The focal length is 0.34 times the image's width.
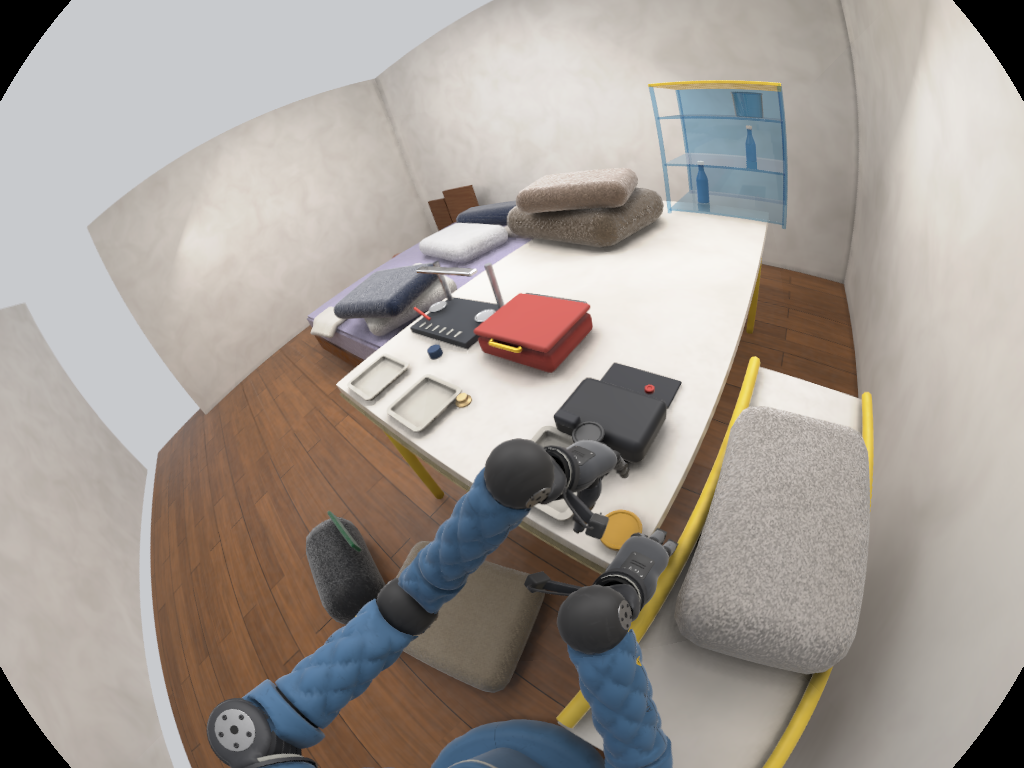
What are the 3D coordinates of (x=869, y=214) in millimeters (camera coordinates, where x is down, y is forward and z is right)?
(-1071, 1202, 2259)

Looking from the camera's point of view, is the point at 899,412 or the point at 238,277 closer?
the point at 899,412

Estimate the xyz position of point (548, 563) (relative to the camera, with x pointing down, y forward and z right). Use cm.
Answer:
(70.5, 125.7, 14.3)

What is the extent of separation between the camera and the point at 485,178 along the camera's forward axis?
3.82 meters

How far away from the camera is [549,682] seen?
0.90 meters

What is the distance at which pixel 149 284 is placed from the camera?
235.4cm

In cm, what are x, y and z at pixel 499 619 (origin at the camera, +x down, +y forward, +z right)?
(79.6, 100.7, -4.2)

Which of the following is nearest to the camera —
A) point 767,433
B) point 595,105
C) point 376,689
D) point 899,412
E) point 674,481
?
point 767,433

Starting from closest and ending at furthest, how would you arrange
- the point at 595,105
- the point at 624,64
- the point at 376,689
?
the point at 376,689 → the point at 624,64 → the point at 595,105

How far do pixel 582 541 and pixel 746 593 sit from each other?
0.933ft

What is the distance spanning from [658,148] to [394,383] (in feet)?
9.58

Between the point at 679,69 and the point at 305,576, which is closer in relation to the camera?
the point at 305,576

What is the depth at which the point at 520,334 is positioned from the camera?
35.23 inches

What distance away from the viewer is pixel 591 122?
256.9cm

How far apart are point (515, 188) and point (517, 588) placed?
3947 mm

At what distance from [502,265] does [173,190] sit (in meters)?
4.20

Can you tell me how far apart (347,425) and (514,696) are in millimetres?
1974

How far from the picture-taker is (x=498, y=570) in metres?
1.16

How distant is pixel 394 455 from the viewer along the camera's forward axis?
6.343 ft

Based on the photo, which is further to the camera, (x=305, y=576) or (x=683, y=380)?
(x=305, y=576)

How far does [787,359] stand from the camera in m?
1.63

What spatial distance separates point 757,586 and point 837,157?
9.901 feet

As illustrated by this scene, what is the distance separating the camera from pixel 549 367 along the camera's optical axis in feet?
2.83
